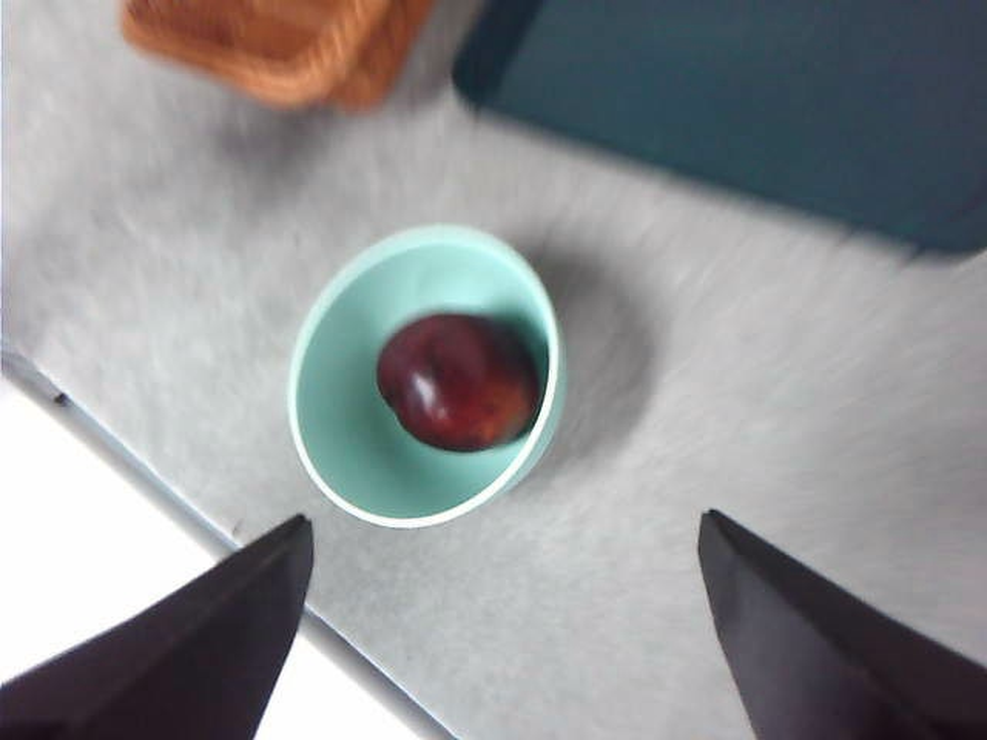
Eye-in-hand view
* **lateral gap to the bowl at (x=347, y=424):** Left by 67 millimeters
* **fingertip plane to the bowl at (x=347, y=424):** 159 millimeters
